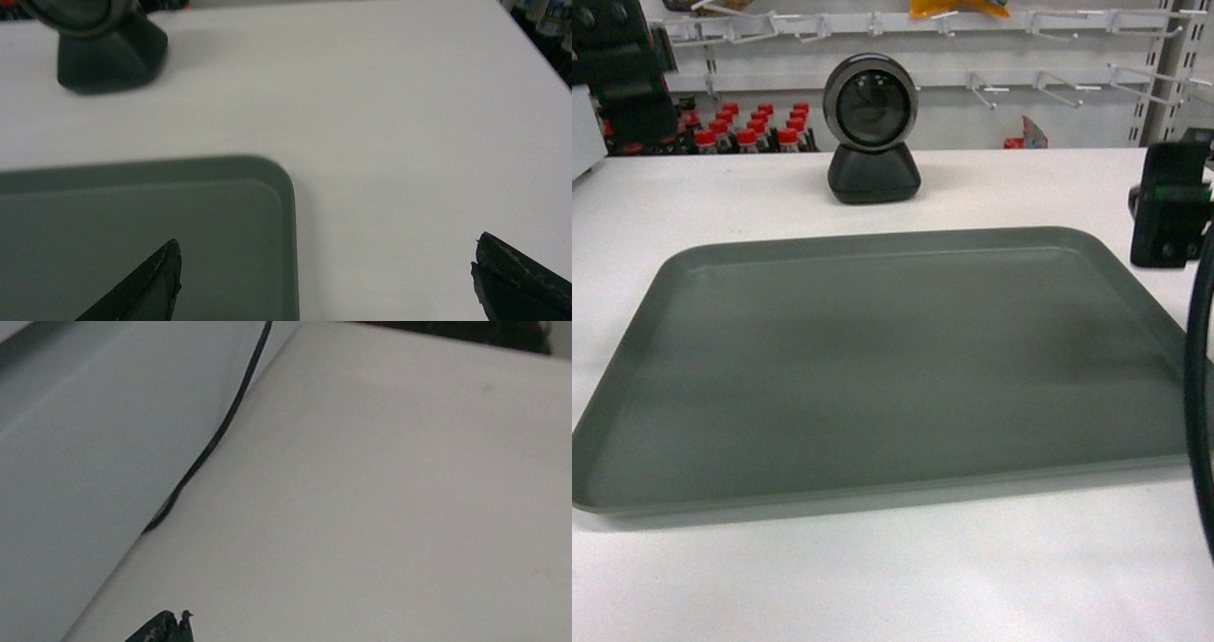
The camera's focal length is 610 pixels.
lateral correction for the grey boxy machine at x=14, y=370 = left
forward reach from the fingertips to the grey boxy machine at x=14, y=370 = 0.153 m
